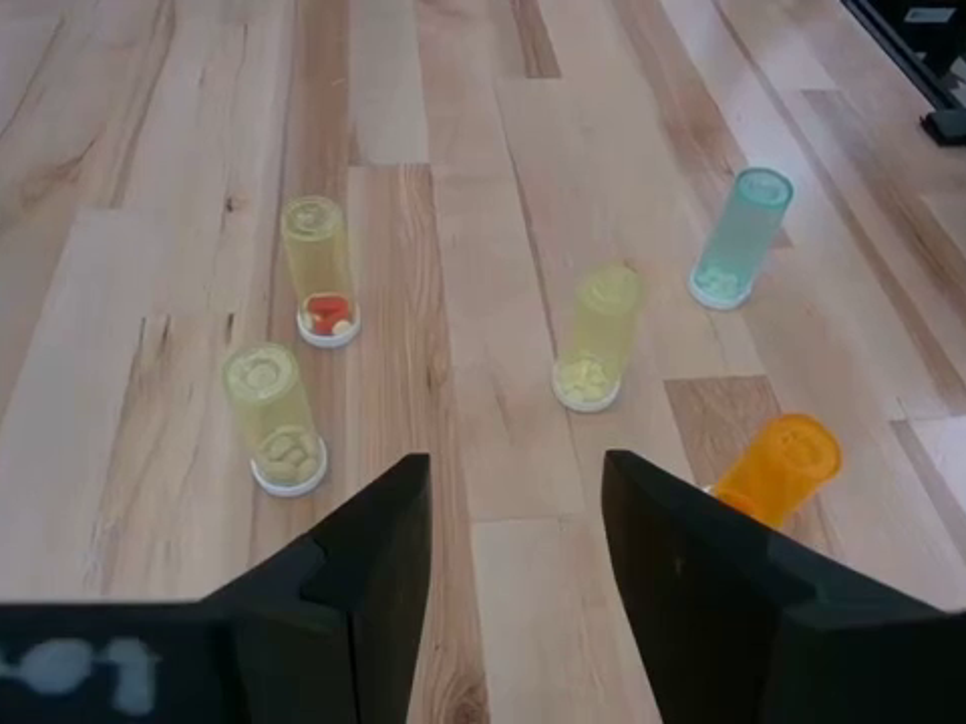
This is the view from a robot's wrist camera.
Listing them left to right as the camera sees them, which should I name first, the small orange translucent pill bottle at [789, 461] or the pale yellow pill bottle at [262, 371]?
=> the pale yellow pill bottle
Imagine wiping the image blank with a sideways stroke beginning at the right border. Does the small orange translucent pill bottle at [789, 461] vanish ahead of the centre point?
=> yes
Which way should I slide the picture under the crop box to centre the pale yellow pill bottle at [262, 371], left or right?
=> right
